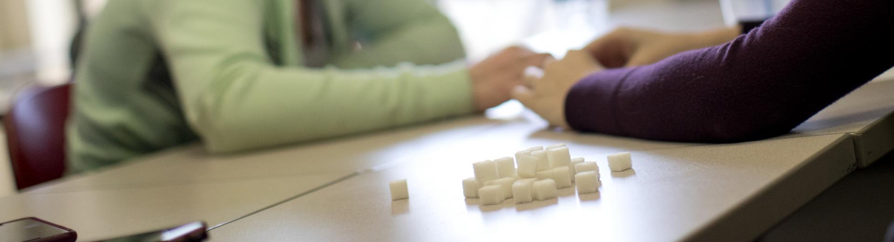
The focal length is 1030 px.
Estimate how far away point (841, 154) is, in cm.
78.8
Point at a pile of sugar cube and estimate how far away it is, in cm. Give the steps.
Location: (537, 176)
Edge pixels: (462, 184), (630, 161)
Apparent size = sqrt((630 - 462)**2 + (184 - 161)**2) = 170 px
True size ~ 13.3 cm
Depth = focal length * true size / apparent size = 1030 * 13.3 / 170 = 80.6 cm
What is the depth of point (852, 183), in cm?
79.1
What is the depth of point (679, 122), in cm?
90.2
